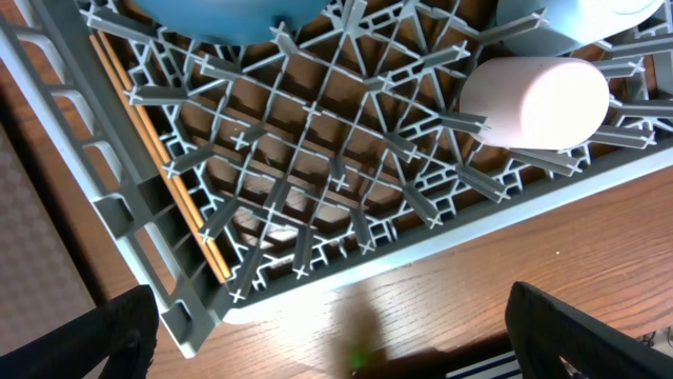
(1) Should the hand be moved left or right to match up with the thin wooden stick at x=139, y=116?
Solution: left
(2) How far should the hand move laterally to line up with the white cup at x=541, y=96 in millimetres? No need to be exact.
Solution: 130 to the right
(3) Would the thin wooden stick at x=139, y=116 remain out ahead of the end effector after it moves 390 mm forward?
Solution: no
(4) Tool tip moves 360 mm along its heading. Still short of the white cup at x=541, y=96 afterwards?
Solution: no
